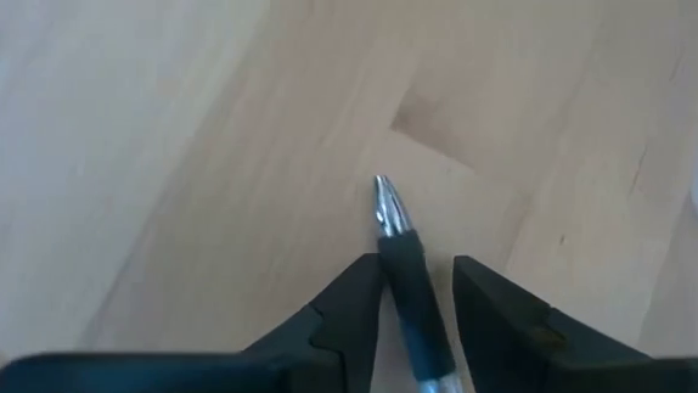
[INFO] gripper translation to the dark grey pen located at column 403, row 259: left 4 millimetres; up 12 millimetres; back 7 millimetres
